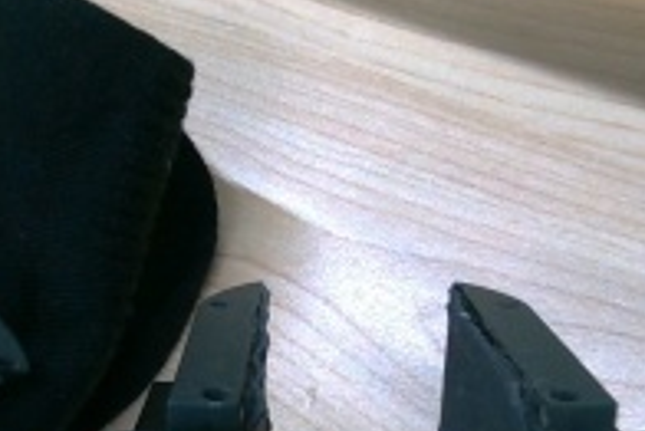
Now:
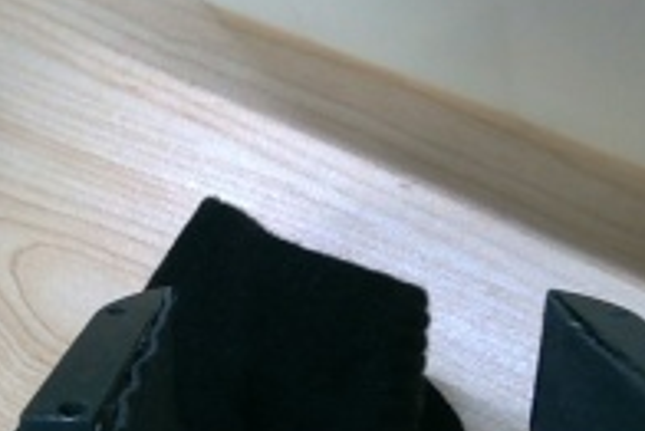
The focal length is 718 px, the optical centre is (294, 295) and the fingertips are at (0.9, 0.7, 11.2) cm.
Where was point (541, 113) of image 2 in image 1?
out of view
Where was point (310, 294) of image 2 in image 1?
[71, 37]
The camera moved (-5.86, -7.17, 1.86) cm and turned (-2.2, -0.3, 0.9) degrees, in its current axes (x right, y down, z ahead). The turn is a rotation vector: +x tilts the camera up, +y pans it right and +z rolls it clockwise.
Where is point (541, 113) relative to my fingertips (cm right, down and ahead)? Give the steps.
Same point in image 1: out of view, so can't triangulate
Estimated depth ≈ 15.2 cm
Right of the camera = (x − centre x) × depth ÷ focal length = (541 − 294) × 15.2 ÷ 718 = 5.2 cm
Down from the camera = (y − centre y) × depth ÷ focal length = (113 − 295) × 15.2 ÷ 718 = -3.9 cm
Offset = (right, down, depth) − fingertips = (5.2, -3.9, 15.2) − (0.9, 0.7, 11.2) = (4.3, -4.6, 4.0) cm
Between the fingers? no
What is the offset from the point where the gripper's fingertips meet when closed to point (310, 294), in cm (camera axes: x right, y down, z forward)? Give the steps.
Same point in image 1: (71, 37)
Lens distortion: small
With the camera's turn undone = (71, 37) rotated by (2.2, 0.3, -0.9) degrees = (68, 9)
Parallax in y = 9 − 294 = -285 px
Pixels from centre = 9 − 295 = -286 px
Depth = (focal length × move down − pixels from centre × move ahead) ÷ parallax = (718 × (-7.17) − (-286) × 1.86) ÷ (-285) = (-5148.06 − (-531.96)) ÷ (-285) = -4616.1 ÷ (-285) = 16.2 cm
Right of the camera = (x − centre x) × depth ÷ focal length = (310 − 294) × 16.2 ÷ 718 = 0.4 cm
Down from the camera = (y − centre y) × depth ÷ focal length = (294 − 295) × 16.2 ÷ 718 = 0.0 cm
Offset = (right, down, depth) − fingertips = (0.4, 0.0, 16.2) − (0.9, 0.7, 11.2) = (-0.5, -0.7, 5.0) cm
Between the fingers? no
